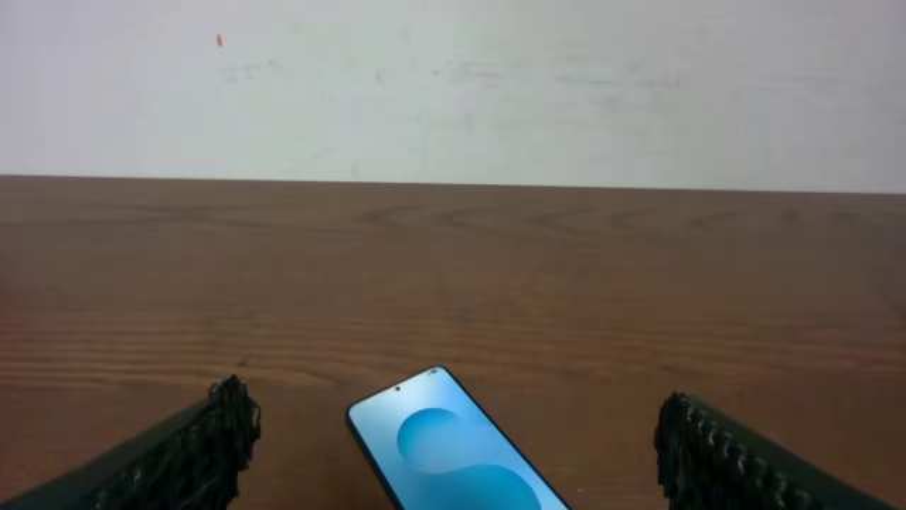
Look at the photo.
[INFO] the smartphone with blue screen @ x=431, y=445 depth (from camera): 10.7 inches
